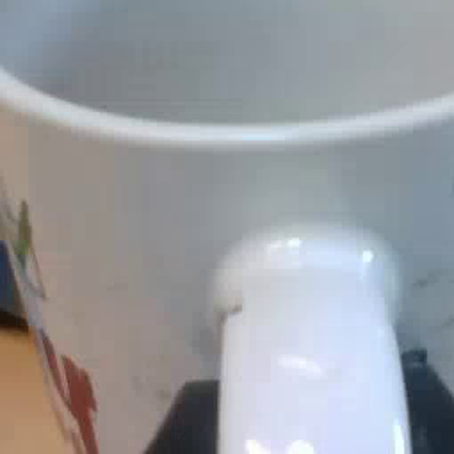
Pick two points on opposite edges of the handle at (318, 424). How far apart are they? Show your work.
Real span ~ 1.7 cm
Edge pixels: (215, 436), (408, 414)
Apparent span = sqrt((408 - 215)**2 + (436 - 414)**2) = 194 px
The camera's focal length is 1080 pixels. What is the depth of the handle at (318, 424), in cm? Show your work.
Distance = focal length * real span / apparent span = 1080 * 1.7 / 194 = 9.5 cm
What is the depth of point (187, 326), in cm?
11.6
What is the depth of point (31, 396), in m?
0.340
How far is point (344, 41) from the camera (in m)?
0.173
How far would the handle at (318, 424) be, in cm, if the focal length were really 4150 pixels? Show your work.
Distance = focal length * real span / apparent span = 4150 * 1.7 / 194 = 36.4 cm
